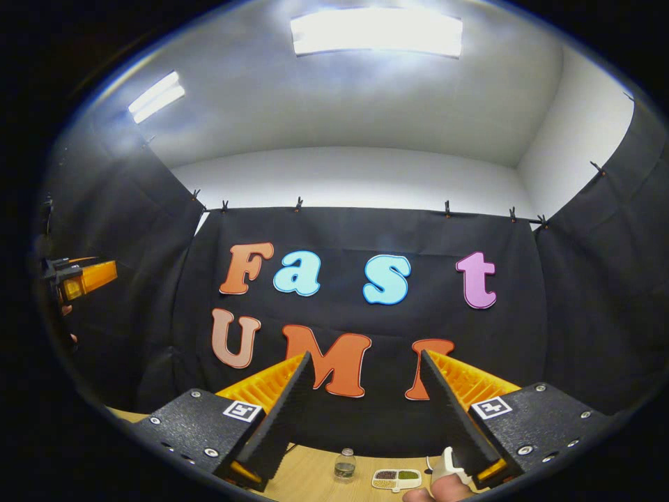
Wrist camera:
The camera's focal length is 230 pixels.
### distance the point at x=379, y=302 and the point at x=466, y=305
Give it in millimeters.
323 millimeters.

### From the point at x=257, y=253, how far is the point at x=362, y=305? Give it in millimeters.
527 millimeters.

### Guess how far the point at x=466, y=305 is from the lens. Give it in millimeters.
674 millimeters.

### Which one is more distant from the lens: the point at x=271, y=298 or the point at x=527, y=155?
The point at x=527, y=155.

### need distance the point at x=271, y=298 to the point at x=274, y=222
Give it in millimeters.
420 millimeters.

